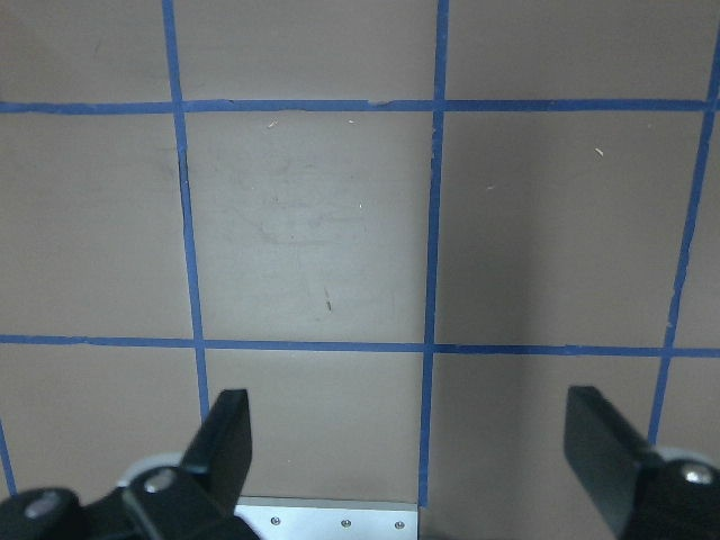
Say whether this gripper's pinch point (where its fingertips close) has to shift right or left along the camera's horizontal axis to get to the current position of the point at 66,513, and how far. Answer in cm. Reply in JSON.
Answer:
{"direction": "left", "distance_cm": 6.4}

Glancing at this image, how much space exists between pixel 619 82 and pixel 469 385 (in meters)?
0.321

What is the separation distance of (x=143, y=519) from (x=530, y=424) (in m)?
0.531

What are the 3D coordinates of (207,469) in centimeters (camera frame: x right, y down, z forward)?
(-3.3, 4.2, 10.9)

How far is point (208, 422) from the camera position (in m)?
0.123

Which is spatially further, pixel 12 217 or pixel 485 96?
pixel 12 217

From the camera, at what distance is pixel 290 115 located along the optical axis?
483 millimetres

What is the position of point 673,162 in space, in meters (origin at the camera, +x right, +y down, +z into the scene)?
(0.277, -0.097, 0.478)

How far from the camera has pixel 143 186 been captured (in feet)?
1.665

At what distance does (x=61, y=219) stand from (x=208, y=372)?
21.3cm

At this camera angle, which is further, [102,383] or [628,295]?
[102,383]

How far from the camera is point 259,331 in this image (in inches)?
21.45

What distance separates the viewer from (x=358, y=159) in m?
0.491

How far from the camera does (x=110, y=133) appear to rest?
495 mm

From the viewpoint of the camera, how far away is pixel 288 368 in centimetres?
55.5

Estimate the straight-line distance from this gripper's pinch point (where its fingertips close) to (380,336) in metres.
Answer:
0.382

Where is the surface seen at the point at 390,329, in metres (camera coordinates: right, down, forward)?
(0.022, 0.062, 0.537)

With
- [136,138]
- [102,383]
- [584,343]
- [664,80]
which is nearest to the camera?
[664,80]

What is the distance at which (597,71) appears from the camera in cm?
46.0

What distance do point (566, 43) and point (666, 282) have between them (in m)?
0.246

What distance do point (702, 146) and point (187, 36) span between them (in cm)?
47.3

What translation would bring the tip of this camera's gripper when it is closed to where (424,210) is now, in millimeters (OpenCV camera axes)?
(41, -93, 342)

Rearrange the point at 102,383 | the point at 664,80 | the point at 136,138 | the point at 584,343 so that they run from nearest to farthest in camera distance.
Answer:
the point at 664,80 < the point at 136,138 < the point at 584,343 < the point at 102,383

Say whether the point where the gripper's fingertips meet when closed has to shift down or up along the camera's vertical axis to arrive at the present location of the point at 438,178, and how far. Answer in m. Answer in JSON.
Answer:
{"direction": "up", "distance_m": 0.123}

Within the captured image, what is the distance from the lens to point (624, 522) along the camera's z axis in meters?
0.094

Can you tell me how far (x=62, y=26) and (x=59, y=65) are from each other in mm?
34

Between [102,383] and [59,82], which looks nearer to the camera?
[59,82]
